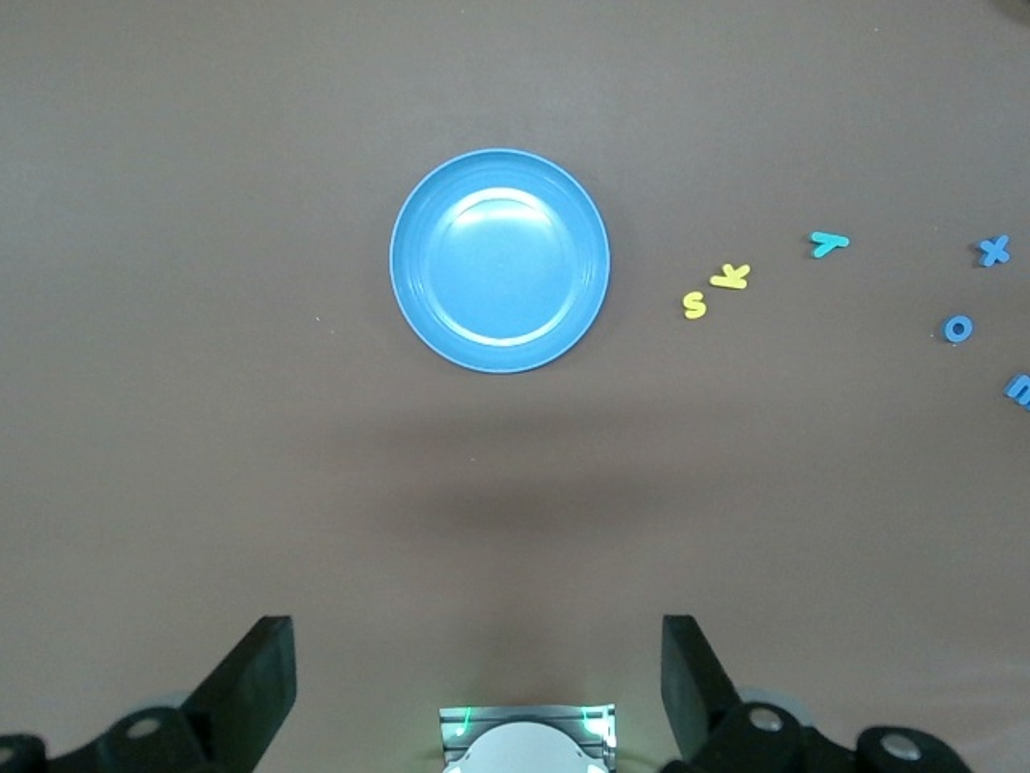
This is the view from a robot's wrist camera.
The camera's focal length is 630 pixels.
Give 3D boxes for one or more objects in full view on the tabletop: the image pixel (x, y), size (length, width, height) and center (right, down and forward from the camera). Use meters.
blue plate: [501, 258], [0.193, 0.192, 0.018], [-0.014, -0.113, 0.575] m

